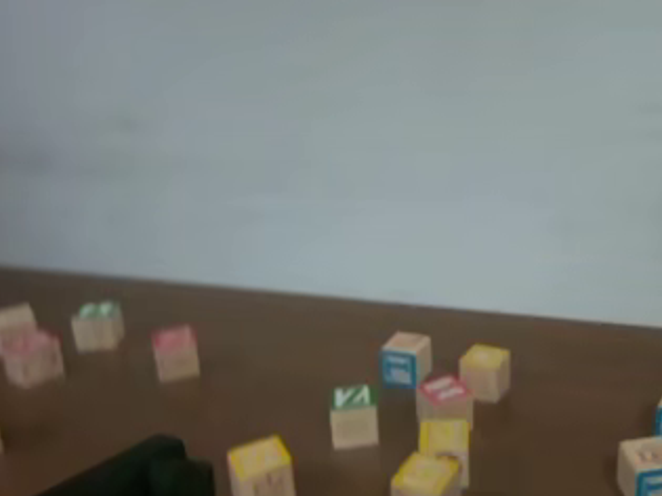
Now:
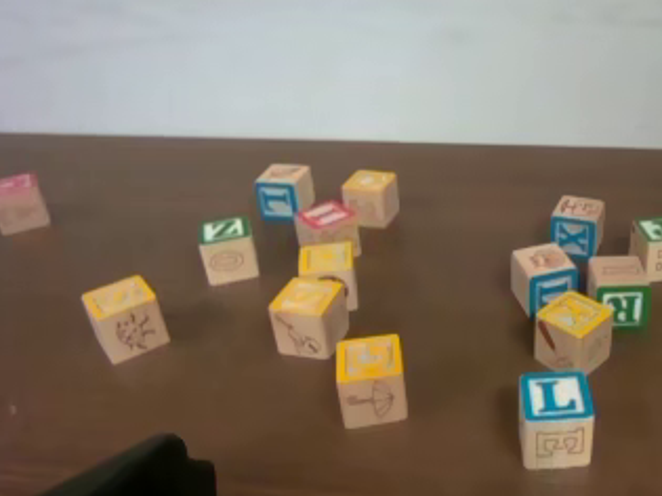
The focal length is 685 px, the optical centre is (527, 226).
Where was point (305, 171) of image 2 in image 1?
[426, 341]
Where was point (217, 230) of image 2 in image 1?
[346, 396]
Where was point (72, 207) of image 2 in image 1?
[220, 358]
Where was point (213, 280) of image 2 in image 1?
[337, 444]
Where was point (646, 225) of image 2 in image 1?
out of view
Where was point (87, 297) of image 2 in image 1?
[231, 455]
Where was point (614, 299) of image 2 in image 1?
out of view
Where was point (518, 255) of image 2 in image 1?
[625, 447]
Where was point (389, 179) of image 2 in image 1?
[503, 357]
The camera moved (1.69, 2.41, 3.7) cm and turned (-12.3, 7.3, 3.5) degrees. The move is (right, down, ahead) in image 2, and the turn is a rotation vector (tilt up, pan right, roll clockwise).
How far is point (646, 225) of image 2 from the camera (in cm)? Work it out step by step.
Same point in image 1: out of view, so can't triangulate
Estimated depth ≈ 45.2 cm
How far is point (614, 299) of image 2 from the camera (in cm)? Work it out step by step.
Same point in image 1: out of view, so can't triangulate
Estimated depth ≈ 39.2 cm
